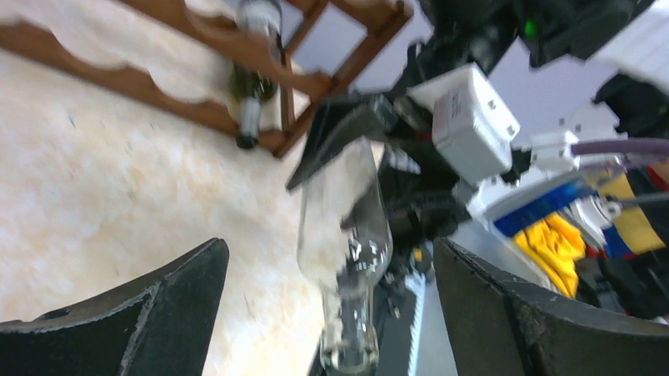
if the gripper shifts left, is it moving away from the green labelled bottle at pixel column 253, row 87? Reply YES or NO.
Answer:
NO
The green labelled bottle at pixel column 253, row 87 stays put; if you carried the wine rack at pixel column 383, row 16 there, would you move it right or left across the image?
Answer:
left
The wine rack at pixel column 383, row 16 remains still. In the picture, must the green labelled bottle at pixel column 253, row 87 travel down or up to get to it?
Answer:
up
